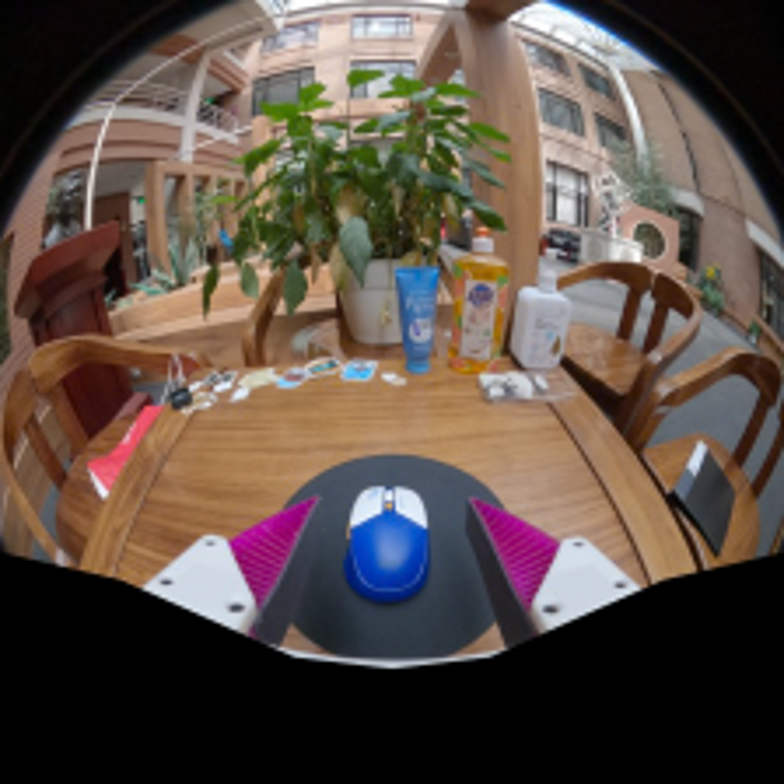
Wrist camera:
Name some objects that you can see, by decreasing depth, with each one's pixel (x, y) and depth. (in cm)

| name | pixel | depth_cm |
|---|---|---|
| clear plastic packet | [323, 341] | 109.1 |
| wooden chair | [617, 376] | 76.1 |
| small sticker | [323, 365] | 49.8 |
| small sticker | [355, 369] | 48.2 |
| small sticker | [264, 376] | 47.7 |
| small sticker | [292, 376] | 47.2 |
| clear plastic packet | [547, 383] | 42.0 |
| blue tube | [418, 285] | 40.4 |
| orange soap bottle | [477, 278] | 38.8 |
| blue computer mouse | [386, 558] | 18.4 |
| black round mouse pad | [453, 607] | 18.0 |

